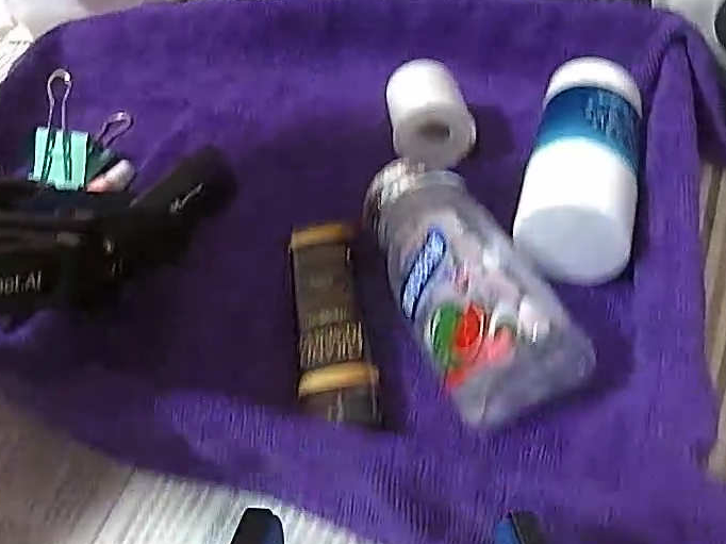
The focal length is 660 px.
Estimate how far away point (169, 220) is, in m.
0.218
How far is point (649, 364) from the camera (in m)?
0.152
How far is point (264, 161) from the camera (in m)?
0.250
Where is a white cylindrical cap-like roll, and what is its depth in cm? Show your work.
Pixel: (431, 120)
Edge pixels: (390, 120), (468, 108)
Apparent span = √((468 − 390)² + (120 − 108)²) = 79 px
Physical span ≈ 2.7 cm
Distance from the camera = focal length × physical span / apparent span = 660 × 2.7 / 79 = 22.6 cm
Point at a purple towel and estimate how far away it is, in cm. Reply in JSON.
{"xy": [609, 491], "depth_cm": 12.7}
